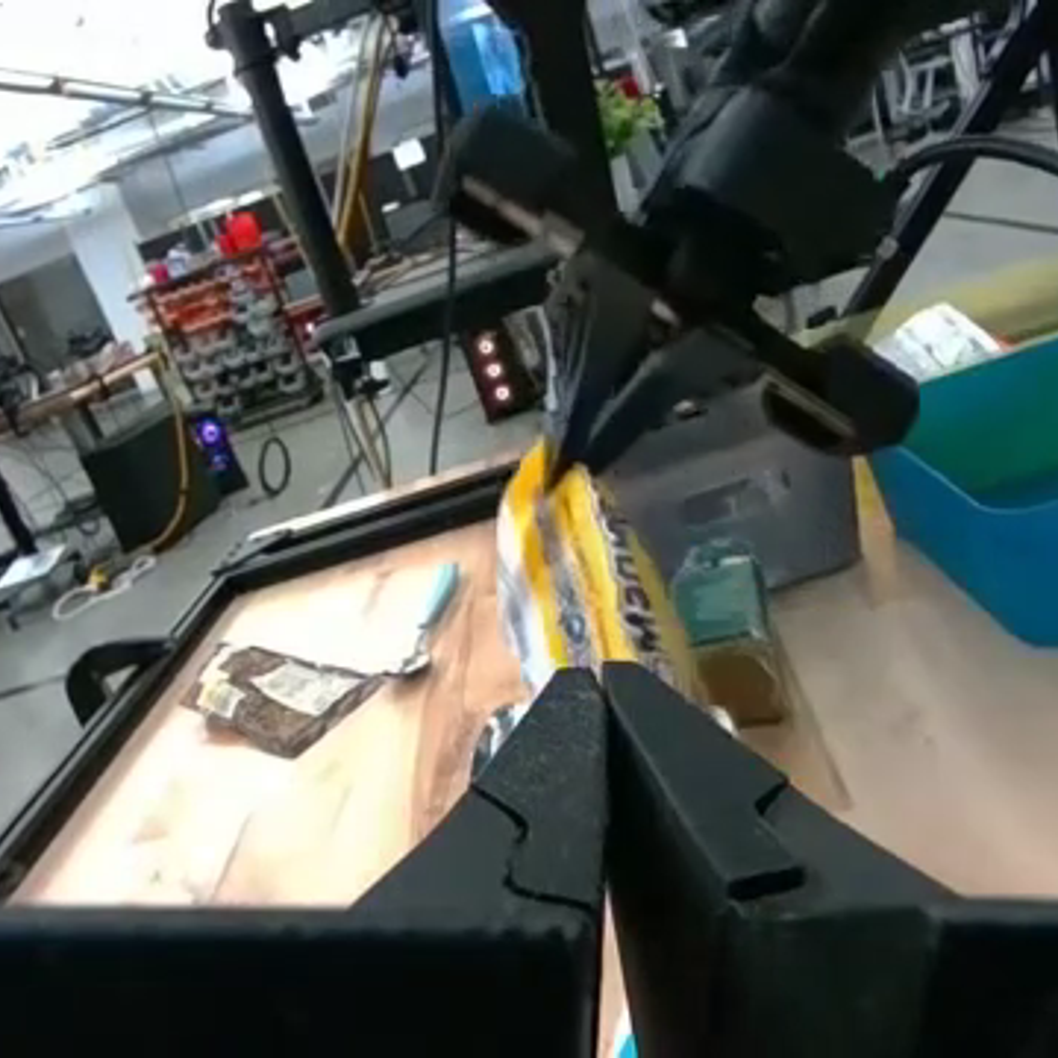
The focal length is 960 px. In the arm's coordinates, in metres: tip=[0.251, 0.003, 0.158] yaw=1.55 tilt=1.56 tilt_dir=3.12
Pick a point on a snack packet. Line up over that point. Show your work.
Snack packet: at (598, 562)
Going straight down, the gripper lands: below the picture
Gap right in the picture ~ -0.001 m
Gap up in the picture ~ 0.177 m
Picture right, in the arm's axes = (cos(yaw), sin(yaw)) = (cos(1.55), sin(1.55)) = (0.021, 1.000)
Picture up, in the arm's axes = (-sin(yaw), cos(yaw)) = (-1.000, 0.021)
Move = gap right * picture right + gap up * picture up = -0.001 * (0.021, 1.000) + 0.177 * (-1.000, 0.021) = (-0.177, 0.003) m
Target = tip + move = (0.251, 0.003) + (-0.177, 0.003) = (0.074, 0.006) m
Length of the move = sqrt((-0.177)**2 + 0.003**2) = 0.177 m
Lined up already (within 0.02 m)? 0.177 >= 0.02, so no
